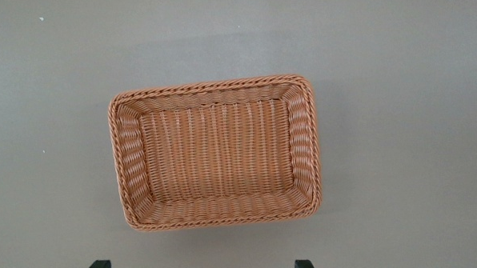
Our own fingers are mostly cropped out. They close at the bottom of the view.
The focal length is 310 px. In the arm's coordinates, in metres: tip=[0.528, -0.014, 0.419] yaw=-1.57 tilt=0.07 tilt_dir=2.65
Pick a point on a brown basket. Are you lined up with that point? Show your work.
Brown basket: at (222, 152)
Where the gripper would land: (225, 149)
Offset right in the picture ≈ -0.007 m
Offset up in the picture ≈ -0.006 m
Picture right, in the arm's axes = (cos(yaw), sin(yaw)) = (cos(-1.57), sin(-1.57)) = (0.001, -1.000)
Picture up, in the arm's axes = (-sin(yaw), cos(yaw)) = (1.000, 0.001)
Move = offset right * picture right + offset up * picture up = -0.007 * (0.001, -1.000) + (-0.006) * (1.000, 0.001) = (-0.006, 0.007) m
Target = tip + move = (0.528, -0.014) + (-0.006, 0.007) = (0.522, -0.007) m
Distance to move = sqrt((-0.006)^2 + 0.007^2) = 0.009 m
Lined up (within 0.02 m)? 0.009 < 0.02, so yes
